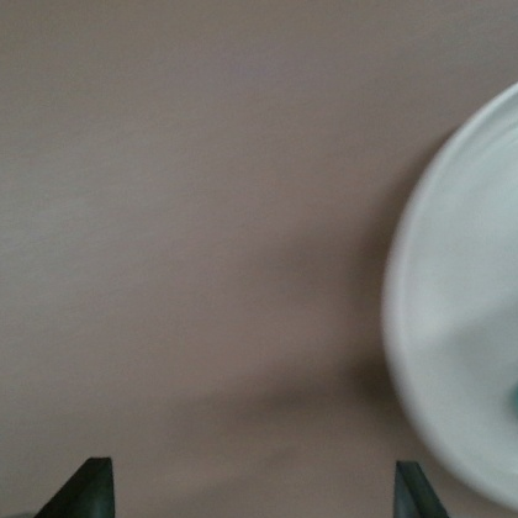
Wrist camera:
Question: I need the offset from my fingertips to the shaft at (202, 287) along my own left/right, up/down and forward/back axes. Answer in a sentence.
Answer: I can't see the shaft here.

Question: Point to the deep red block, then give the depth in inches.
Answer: I can't spot any deep red block.

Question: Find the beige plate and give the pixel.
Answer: (508, 209)

